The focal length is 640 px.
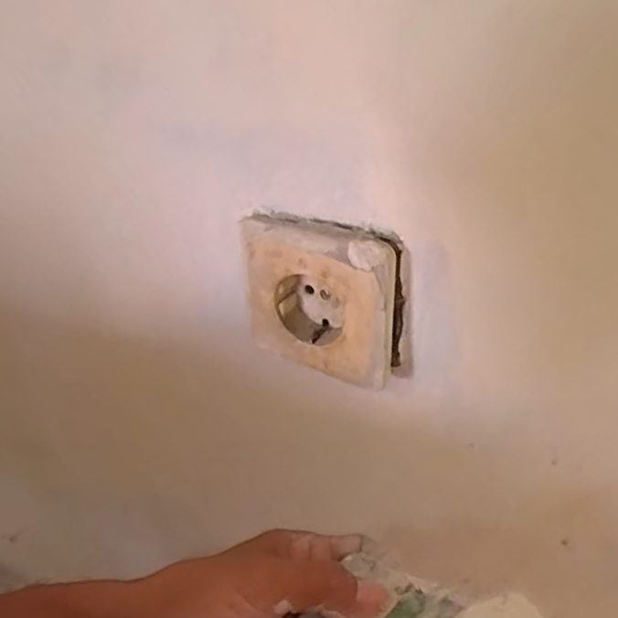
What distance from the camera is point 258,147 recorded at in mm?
295

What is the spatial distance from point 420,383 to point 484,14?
184 millimetres

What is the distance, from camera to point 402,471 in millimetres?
398

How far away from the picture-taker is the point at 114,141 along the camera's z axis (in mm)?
339

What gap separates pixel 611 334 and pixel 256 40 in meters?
0.194

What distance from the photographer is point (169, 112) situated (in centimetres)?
30.8

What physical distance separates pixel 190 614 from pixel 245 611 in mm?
23

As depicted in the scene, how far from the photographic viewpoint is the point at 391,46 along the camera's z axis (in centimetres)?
24.0

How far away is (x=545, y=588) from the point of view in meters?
0.392

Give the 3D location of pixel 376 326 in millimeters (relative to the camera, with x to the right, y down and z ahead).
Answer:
(32, 8, 300)

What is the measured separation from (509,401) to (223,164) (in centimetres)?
18.4

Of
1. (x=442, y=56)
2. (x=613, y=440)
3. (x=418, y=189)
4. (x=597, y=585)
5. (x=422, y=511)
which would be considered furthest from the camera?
(x=422, y=511)

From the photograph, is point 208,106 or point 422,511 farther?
point 422,511

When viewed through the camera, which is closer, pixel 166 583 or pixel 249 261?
pixel 166 583

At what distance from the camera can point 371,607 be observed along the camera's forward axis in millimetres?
282

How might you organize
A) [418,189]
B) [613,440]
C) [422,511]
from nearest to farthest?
[418,189] → [613,440] → [422,511]

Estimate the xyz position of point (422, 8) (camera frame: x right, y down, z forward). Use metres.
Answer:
(0.041, -0.107, 0.229)

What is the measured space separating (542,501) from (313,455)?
15.4 centimetres

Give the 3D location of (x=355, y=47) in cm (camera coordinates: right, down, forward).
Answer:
(1.8, -10.1, 24.7)

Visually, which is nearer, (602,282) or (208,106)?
(602,282)

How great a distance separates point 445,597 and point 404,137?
20.2 centimetres

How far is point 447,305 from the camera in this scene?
0.300 meters

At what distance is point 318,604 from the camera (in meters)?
0.278
